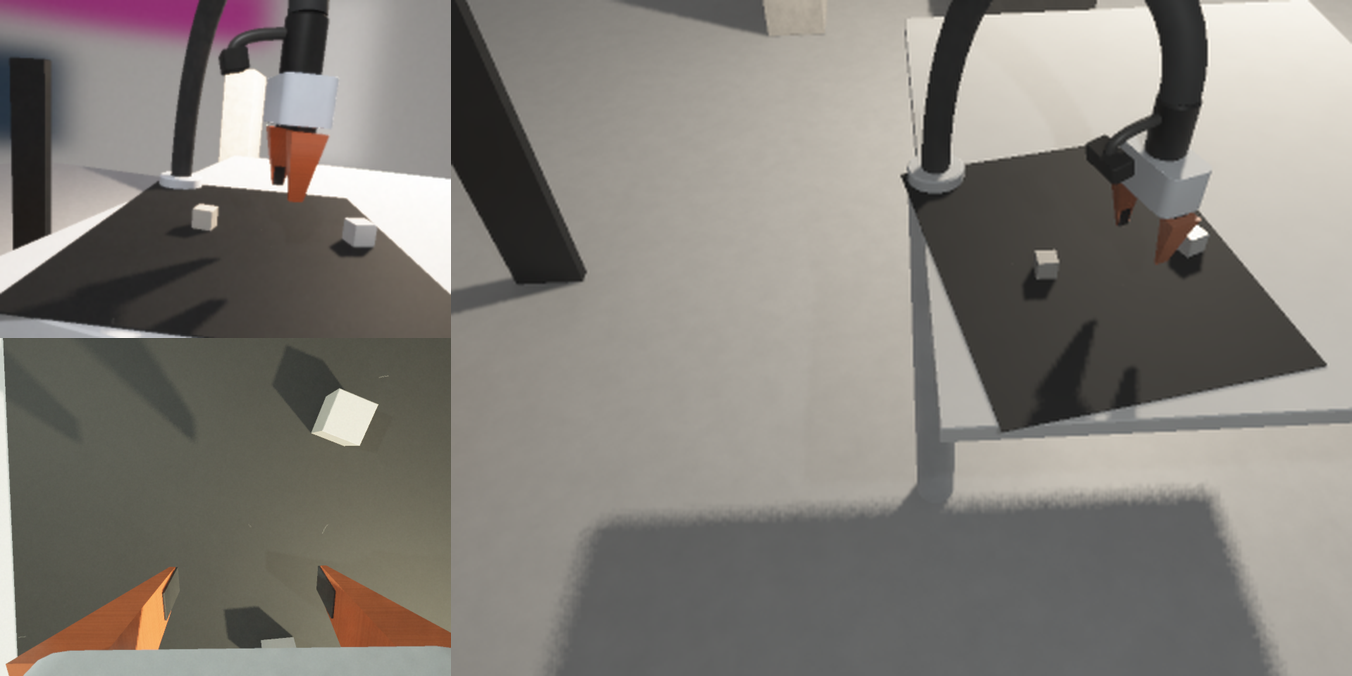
### If I'm looking through this camera, how far away is the cube @ (344, 418)?
161 millimeters

### How much distance lies between the point at (15, 563) and the cube @ (344, 418), point to point?
288 millimeters

### Report the depth value at the point at (73, 622).
244 millimeters

### So how far is the point at (73, 622) from the point at (61, 626)?
13 millimeters

